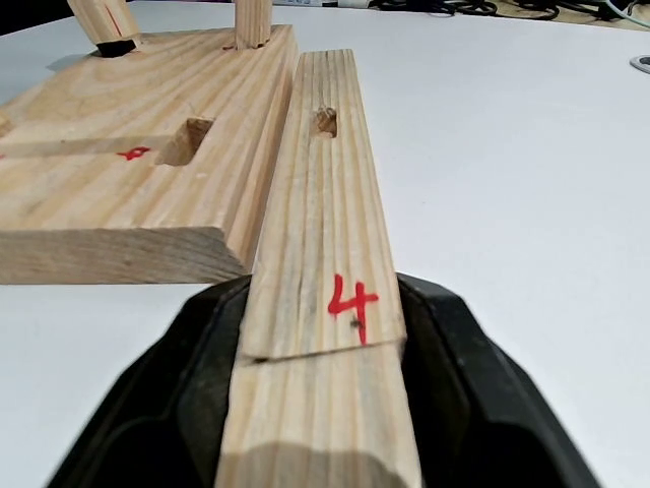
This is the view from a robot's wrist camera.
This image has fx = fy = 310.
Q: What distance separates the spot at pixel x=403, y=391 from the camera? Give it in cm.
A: 6.5 centimeters
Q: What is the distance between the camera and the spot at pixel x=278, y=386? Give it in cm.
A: 6.7 centimeters
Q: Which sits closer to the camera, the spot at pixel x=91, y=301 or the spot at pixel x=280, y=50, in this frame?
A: The spot at pixel x=91, y=301
